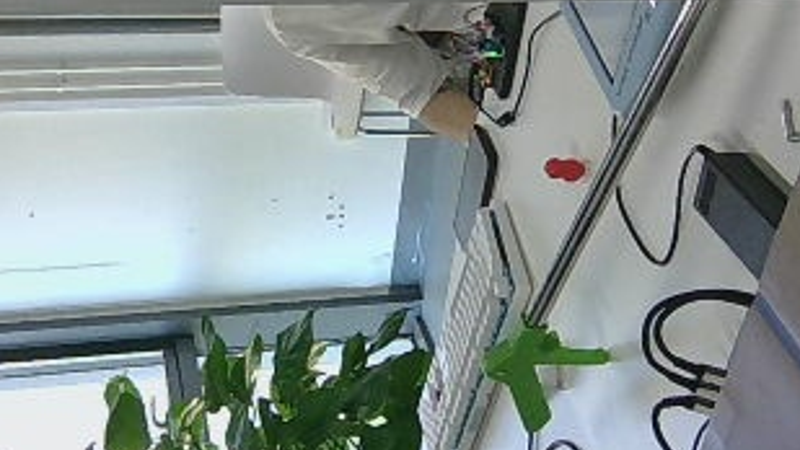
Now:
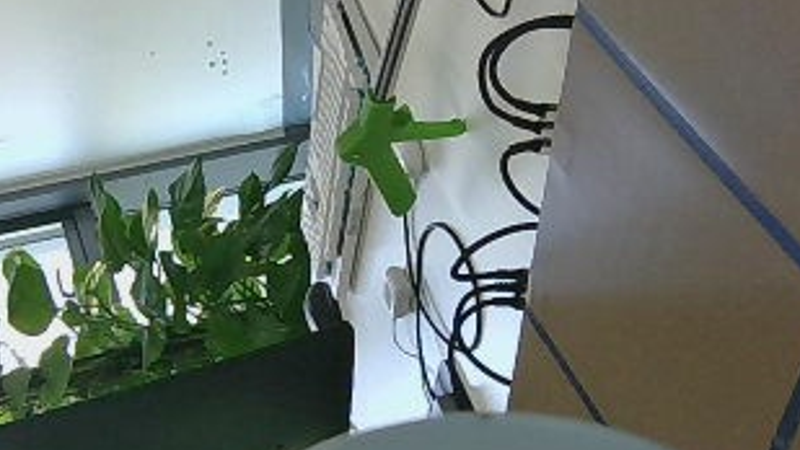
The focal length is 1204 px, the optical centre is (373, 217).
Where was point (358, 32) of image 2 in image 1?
[507, 244]
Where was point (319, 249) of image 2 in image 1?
[435, 438]
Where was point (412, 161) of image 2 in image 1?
[550, 380]
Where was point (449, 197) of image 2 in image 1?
[581, 419]
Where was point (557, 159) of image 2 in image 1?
[717, 428]
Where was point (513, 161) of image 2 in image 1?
[665, 413]
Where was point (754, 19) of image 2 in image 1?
out of view
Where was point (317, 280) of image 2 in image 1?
out of view
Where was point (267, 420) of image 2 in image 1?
out of view
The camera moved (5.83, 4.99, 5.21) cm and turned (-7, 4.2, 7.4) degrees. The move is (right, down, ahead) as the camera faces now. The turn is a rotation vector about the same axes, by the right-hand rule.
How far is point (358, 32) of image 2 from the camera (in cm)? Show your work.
Match in image 1: (507, 244)
Lens distortion: small
Without the rotation = (507, 244) rotated by (7, -4.2, -7.4) degrees = (412, 85)
Parallax in x = 412 - 358 = 54 px
Pixels from centre = 412 - 373 = 39 px
Depth = (focal length * move right - pixels from centre * move ahead) / parallax = (1204 * 5.83 - 39 * 5.21) / 54 = (7019.32 - 203.19) / 54 = 6816.13 / 54 = 126.2 cm
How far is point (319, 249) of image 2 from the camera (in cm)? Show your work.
Match in image 1: (435, 438)
Lens distortion: small
Without the rotation = (435, 438) rotated by (7, -4.2, -7.4) degrees = (365, 285)
Parallax in x = 365 - 319 = 46 px
Pixels from centre = 365 - 373 = -8 px
Depth = (focal length * move right - pixels from centre * move ahead) / parallax = (1204 * 5.83 - (-8) * 5.21) / 46 = (7019.32 - (-41.68)) / 46 = 7061 / 46 = 153.5 cm
